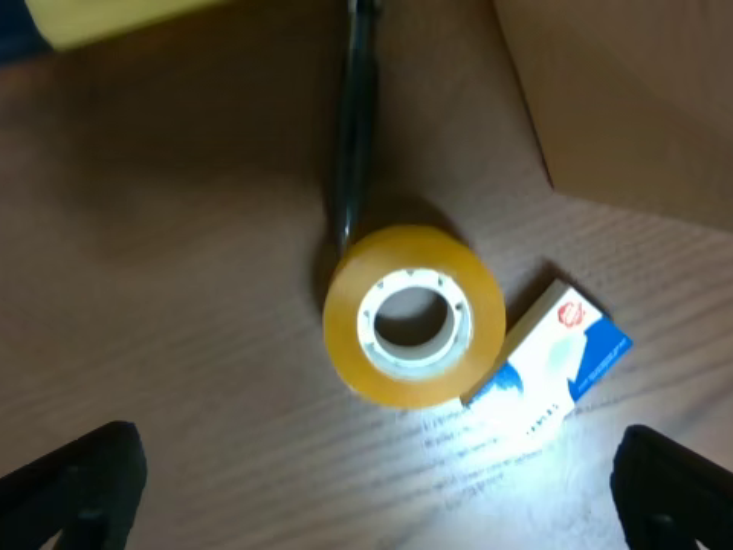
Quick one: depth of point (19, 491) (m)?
Around 0.067 meters.
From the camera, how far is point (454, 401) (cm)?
Around 17.5 centimeters.
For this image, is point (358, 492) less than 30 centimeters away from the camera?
Yep.
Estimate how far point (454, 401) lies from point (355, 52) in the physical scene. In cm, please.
Around 11.8 centimeters.
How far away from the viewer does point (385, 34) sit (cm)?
Around 14.7 centimeters.
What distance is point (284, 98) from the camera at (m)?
Around 0.149 meters.
